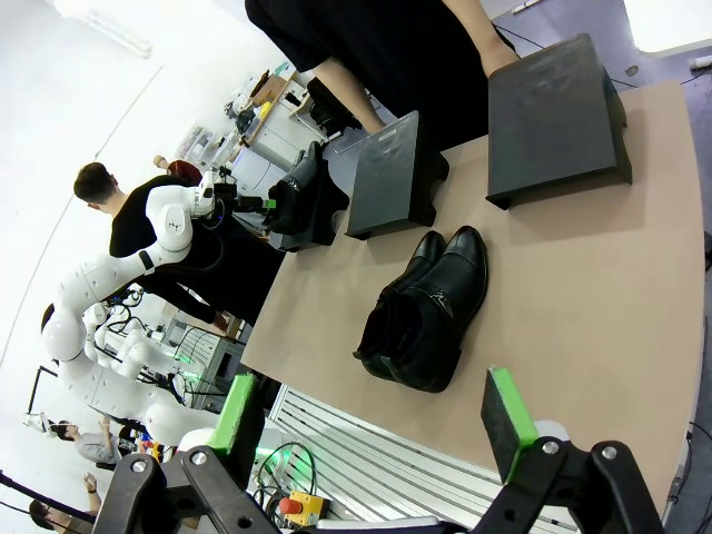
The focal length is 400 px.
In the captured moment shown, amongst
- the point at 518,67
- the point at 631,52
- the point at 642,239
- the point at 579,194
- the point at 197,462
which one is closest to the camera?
the point at 197,462

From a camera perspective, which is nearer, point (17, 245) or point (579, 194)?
point (579, 194)

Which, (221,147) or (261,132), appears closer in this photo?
(261,132)

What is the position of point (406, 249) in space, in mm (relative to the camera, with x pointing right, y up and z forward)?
(99, 51, 804)

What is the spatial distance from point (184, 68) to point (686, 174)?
5.271 metres

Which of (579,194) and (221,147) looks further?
(221,147)

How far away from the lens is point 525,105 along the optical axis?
545mm

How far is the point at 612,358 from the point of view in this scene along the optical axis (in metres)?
0.383

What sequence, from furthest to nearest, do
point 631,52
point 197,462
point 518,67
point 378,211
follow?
point 631,52 → point 378,211 → point 518,67 → point 197,462

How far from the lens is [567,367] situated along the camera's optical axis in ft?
1.392

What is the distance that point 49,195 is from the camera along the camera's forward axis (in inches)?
155.18

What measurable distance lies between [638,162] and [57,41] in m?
6.013

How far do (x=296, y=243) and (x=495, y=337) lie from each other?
72.4 cm

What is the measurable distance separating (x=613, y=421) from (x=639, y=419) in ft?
0.100

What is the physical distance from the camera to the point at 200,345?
229.2 centimetres

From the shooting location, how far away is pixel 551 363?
1.466 ft

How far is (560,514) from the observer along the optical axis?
426mm

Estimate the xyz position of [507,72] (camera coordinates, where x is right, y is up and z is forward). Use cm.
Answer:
(25.3, 33.9, 58.5)

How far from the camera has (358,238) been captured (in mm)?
931

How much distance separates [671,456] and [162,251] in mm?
1082

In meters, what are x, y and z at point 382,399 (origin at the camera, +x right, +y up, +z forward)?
(0.042, -0.209, 0.653)

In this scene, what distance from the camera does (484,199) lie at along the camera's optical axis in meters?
0.686

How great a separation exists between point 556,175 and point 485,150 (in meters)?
0.284
